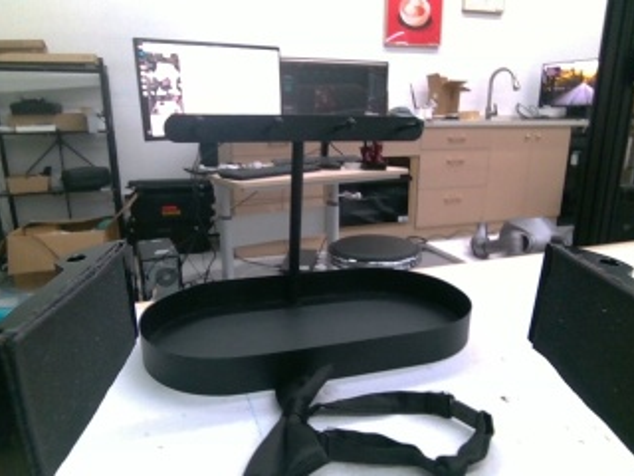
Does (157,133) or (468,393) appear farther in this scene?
(157,133)

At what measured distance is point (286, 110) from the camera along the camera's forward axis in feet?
6.453

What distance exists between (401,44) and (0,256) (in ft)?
10.530

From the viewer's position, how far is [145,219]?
2.727m

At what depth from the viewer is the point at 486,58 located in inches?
144.34

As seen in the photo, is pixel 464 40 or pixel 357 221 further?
pixel 464 40

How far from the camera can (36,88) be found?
2.651 meters

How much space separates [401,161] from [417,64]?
1.011m

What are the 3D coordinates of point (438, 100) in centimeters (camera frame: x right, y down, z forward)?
(93.6, -106.6, 338.7)

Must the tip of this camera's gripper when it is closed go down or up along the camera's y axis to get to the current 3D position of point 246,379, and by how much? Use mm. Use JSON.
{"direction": "down", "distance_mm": 93}

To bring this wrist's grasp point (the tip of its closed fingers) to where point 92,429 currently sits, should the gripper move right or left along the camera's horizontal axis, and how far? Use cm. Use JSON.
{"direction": "left", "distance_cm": 14.6}

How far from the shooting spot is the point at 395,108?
340.7 centimetres

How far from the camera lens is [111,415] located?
278 millimetres

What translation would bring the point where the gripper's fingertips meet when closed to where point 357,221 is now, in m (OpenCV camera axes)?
(0.284, -0.129, 3.019)

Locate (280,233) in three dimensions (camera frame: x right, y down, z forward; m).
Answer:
(-0.177, -0.024, 2.033)

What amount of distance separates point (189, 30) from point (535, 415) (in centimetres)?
315.3

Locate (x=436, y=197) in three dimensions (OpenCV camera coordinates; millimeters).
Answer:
(859, -294, 3168)

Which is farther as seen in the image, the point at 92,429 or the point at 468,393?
the point at 468,393

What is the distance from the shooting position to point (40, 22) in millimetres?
2563

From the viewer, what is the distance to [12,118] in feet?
8.220

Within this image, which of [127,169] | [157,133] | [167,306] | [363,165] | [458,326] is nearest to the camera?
[458,326]

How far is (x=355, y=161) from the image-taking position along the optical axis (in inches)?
76.00

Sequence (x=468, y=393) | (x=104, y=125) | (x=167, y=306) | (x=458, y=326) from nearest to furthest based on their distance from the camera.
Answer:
(x=468, y=393), (x=458, y=326), (x=167, y=306), (x=104, y=125)

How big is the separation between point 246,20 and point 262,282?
299.3 centimetres

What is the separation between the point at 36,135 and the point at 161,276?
6.003 ft

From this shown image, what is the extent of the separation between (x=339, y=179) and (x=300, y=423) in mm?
1425

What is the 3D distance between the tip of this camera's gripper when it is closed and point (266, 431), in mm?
196
